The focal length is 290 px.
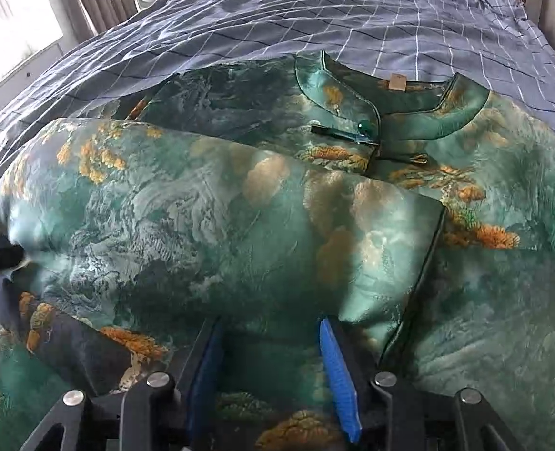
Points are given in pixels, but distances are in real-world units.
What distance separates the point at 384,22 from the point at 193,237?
534mm

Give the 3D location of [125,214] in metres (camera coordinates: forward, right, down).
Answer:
(0.142, -0.080, -0.007)

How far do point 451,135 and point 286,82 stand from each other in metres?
0.129

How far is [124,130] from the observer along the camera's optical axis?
0.170 m

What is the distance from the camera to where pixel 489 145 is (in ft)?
0.504

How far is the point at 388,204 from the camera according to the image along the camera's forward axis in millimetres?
120

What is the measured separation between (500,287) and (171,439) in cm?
13.6

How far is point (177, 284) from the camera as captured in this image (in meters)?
0.123

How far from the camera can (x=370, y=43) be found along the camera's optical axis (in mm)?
341

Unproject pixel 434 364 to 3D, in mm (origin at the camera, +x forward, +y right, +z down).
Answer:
(89, 59, 50)

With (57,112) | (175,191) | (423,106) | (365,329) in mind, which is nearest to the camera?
(365,329)

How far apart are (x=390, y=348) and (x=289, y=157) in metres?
0.095

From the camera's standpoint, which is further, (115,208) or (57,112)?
(57,112)

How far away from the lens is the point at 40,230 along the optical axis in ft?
0.496

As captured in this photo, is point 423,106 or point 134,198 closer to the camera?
point 134,198

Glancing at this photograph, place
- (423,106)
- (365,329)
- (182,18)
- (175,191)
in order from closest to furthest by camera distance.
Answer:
(365,329) → (175,191) → (423,106) → (182,18)

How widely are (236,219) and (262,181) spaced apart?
0.021 metres

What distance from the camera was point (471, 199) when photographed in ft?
0.433

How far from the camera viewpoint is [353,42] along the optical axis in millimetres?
347

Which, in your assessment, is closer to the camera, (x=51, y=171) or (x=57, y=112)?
(x=51, y=171)

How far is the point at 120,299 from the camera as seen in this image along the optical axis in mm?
122

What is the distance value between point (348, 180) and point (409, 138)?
0.075m

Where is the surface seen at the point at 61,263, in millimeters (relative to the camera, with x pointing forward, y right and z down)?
(140, -127, 20)
